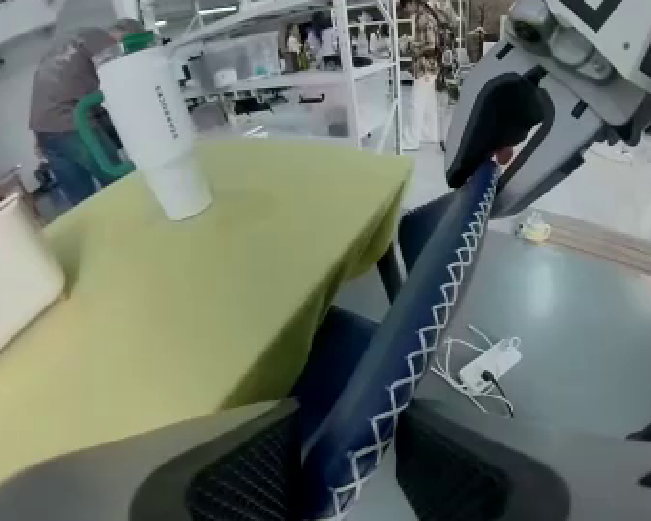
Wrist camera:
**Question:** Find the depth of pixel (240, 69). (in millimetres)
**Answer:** 1823 millimetres.

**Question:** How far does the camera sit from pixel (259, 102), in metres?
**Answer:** 2.711 metres.

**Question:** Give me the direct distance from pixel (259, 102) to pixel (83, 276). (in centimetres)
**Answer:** 291.3 centimetres.

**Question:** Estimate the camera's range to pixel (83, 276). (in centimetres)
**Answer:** 32.7 centimetres.

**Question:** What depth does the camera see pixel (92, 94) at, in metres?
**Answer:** 0.264 metres.

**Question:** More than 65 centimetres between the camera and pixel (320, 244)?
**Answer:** No.

